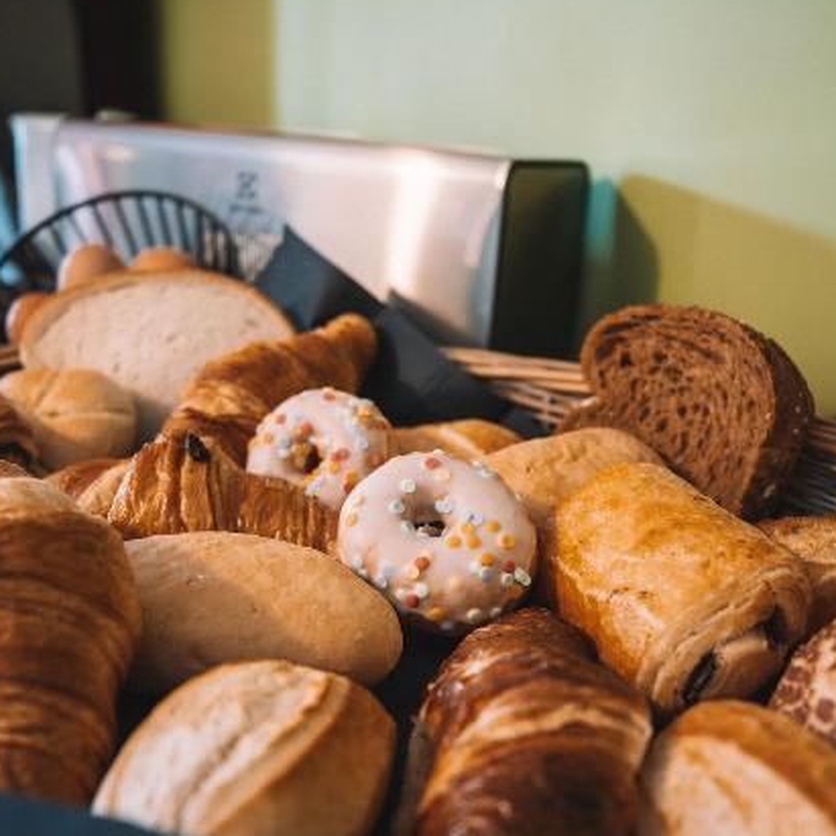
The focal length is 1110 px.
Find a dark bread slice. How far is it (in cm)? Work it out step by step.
Pixel: (700, 399)
Edges: (592, 330), (794, 460)
Size in pixels = √((794 - 592)² + (460 - 330)²) = 240 px
Physical size ≈ 11.9 cm
Depth = focal length · physical size / size in pixels = 1110 · 11.9 / 240 = 55.0 cm
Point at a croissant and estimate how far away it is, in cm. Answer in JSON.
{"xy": [19, 635], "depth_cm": 36.5}
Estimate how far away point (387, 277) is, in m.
0.738
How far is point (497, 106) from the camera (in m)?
0.814
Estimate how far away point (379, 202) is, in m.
0.727
